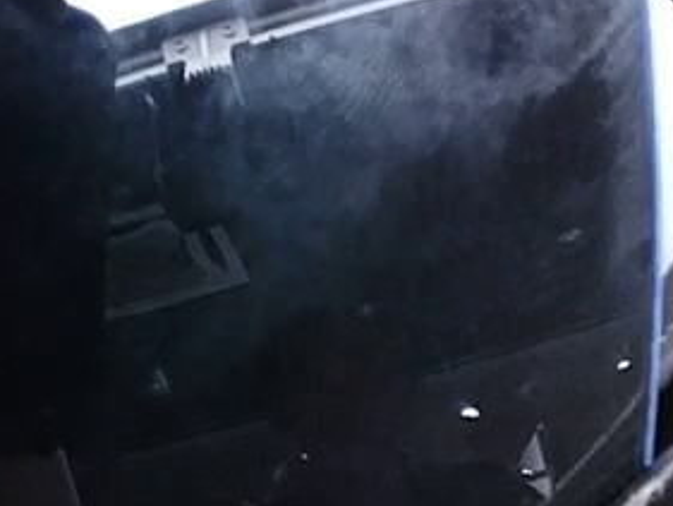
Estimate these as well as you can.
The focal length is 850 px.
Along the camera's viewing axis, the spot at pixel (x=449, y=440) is 49 mm out.
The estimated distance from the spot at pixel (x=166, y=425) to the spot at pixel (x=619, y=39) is 35 mm.
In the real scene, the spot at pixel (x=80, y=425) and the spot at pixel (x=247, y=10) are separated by 23 mm, point to point.
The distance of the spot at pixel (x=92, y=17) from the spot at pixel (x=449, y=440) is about 31 mm.
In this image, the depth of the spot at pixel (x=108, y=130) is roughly 40 mm.
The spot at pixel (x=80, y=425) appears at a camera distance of 42 mm.
